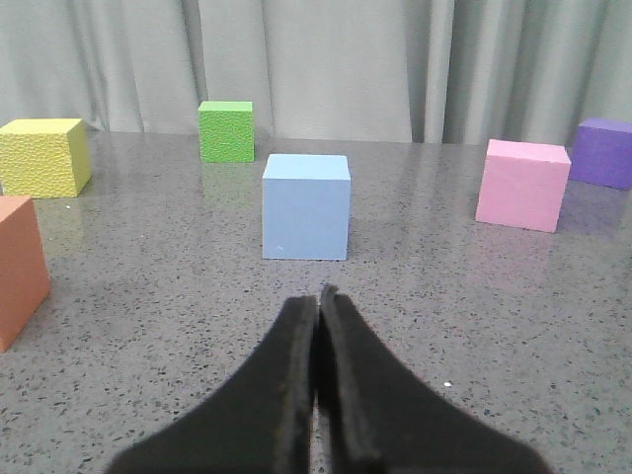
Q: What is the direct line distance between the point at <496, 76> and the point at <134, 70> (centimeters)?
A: 49.1 cm
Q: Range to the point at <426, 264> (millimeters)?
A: 343 mm
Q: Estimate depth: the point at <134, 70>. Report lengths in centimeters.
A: 65.5 cm
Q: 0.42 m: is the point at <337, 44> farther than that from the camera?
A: yes
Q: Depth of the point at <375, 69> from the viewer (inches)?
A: 25.6 in
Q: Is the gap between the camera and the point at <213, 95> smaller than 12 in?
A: no
